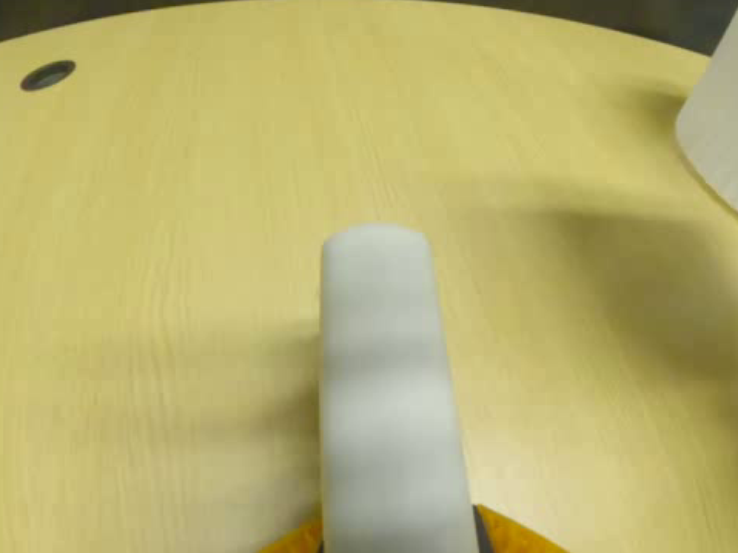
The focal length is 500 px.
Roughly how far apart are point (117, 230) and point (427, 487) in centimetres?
21.2

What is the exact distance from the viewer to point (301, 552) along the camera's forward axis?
4.36 inches

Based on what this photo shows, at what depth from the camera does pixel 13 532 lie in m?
0.142

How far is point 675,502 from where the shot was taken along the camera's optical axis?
0.172 m

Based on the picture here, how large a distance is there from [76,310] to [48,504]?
0.103 meters

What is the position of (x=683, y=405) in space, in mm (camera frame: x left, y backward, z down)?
(-156, -202, 72)

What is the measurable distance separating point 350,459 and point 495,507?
0.101 meters

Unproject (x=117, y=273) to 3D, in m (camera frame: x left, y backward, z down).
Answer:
(0.123, -0.219, -0.003)

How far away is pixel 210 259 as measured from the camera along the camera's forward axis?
0.746ft

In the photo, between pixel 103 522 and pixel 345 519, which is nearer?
pixel 345 519

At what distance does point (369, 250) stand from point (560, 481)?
137 millimetres

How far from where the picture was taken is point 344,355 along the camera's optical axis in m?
0.124

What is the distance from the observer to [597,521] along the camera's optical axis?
0.168m

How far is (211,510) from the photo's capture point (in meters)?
0.162

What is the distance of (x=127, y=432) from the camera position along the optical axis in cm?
17.6

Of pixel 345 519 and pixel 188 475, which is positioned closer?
pixel 345 519
